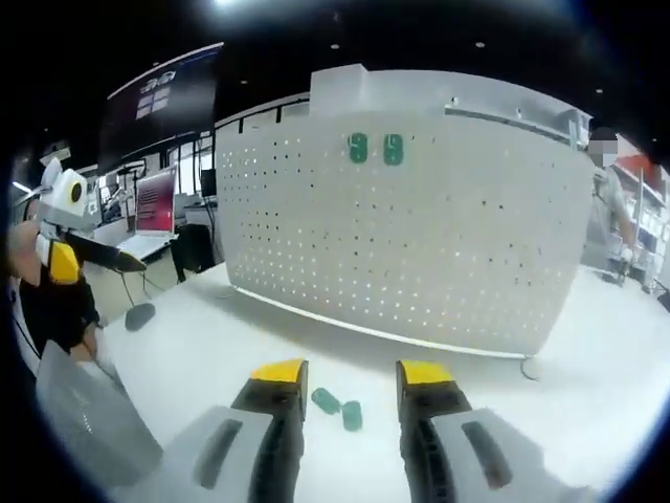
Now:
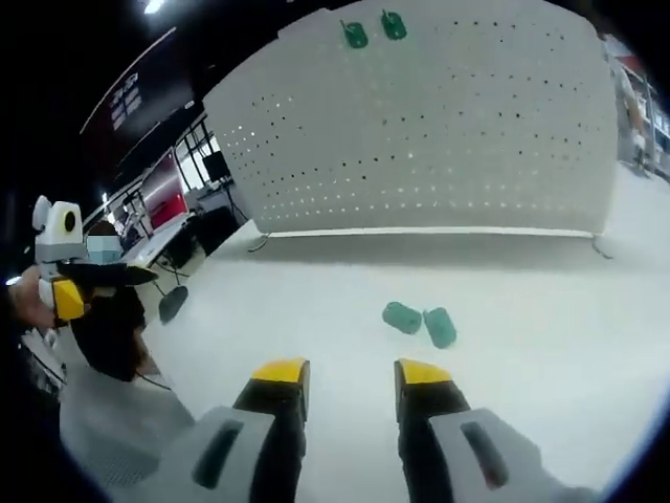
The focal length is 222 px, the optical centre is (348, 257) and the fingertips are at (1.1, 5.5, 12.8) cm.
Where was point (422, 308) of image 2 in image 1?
[341, 399]
